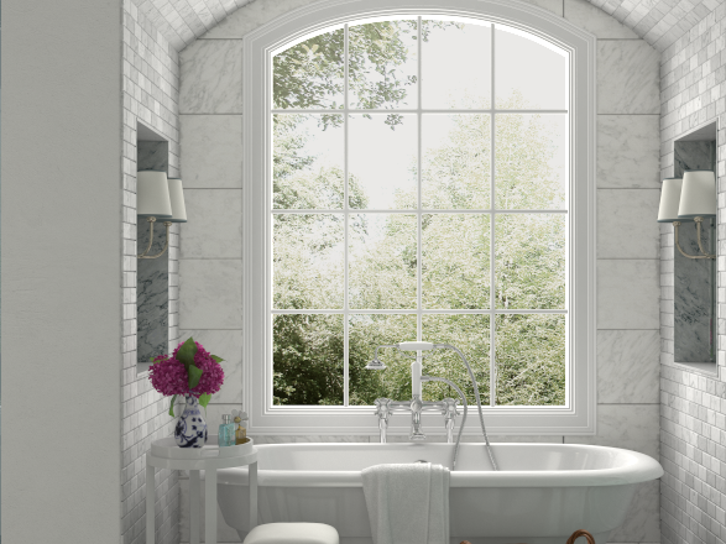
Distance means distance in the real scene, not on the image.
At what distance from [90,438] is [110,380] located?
25cm

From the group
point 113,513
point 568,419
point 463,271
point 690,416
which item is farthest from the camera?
point 463,271

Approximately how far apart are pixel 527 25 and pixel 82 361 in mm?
2836

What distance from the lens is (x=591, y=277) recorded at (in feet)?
18.5

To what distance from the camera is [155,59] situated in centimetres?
511

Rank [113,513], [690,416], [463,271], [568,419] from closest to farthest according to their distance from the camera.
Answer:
[113,513] → [690,416] → [568,419] → [463,271]

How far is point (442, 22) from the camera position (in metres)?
10.8

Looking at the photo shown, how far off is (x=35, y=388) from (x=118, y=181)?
2.99 feet

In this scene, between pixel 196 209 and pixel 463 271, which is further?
pixel 463 271

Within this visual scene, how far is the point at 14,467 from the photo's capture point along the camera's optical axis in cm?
448

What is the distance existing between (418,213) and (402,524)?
5.90 feet

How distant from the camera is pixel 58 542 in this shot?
14.7 ft

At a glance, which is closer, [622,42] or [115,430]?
[115,430]

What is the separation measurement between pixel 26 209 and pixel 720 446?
306 cm

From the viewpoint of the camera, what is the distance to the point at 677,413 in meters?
5.31

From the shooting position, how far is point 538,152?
423 inches

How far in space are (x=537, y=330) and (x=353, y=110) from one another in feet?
18.1

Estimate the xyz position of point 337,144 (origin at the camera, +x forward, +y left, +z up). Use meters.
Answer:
(10.78, 0.25, 1.26)

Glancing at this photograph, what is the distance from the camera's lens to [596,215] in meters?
5.64

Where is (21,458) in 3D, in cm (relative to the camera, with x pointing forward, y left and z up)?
(448, 139, -76)

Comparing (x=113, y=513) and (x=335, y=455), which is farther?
(x=335, y=455)

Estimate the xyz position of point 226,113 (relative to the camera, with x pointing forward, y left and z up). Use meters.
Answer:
(5.69, 0.70, 0.82)

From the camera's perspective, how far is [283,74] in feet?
35.4
